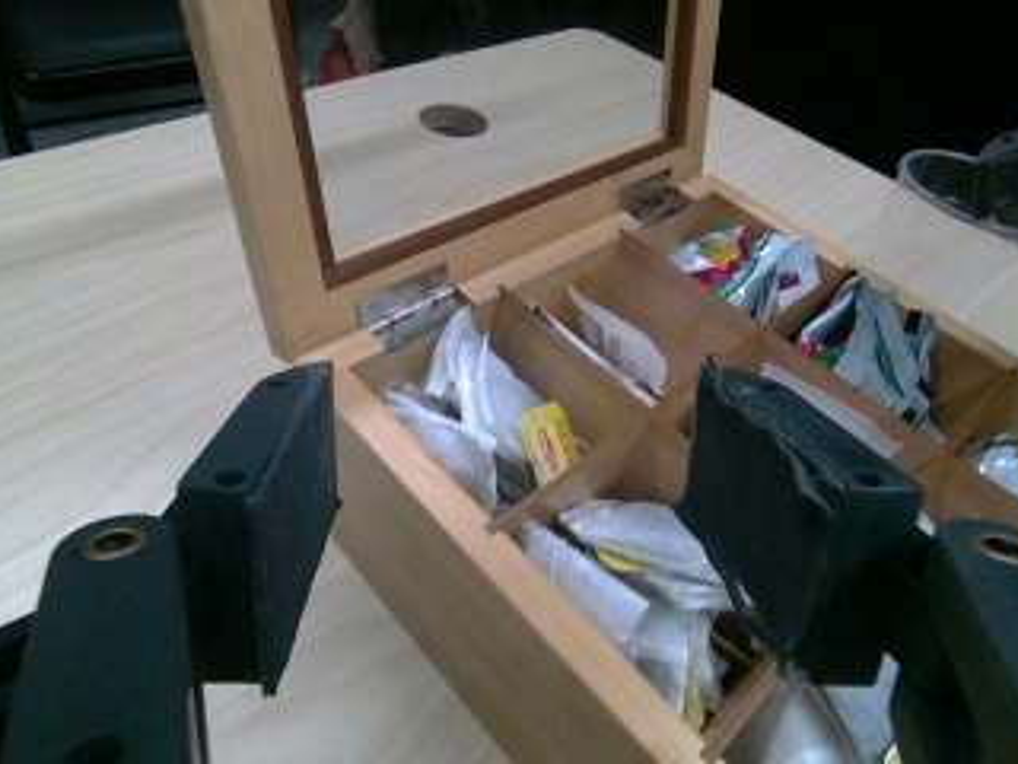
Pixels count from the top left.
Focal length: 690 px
Q: How wide does the hand have to open to take the hinge at pixel (408, 310)? (in inches) Tell me briefly.
A: Maybe 0.7 inches.
Q: What depth would a depth sensor at the camera report for the wooden tea box? (in inches) Tell me briefly.
A: 9.8 inches or so.
Q: Depth reading at the hinge at pixel (408, 310)? (in inches) Tell me briefly.
A: 9.2 inches, roughly.
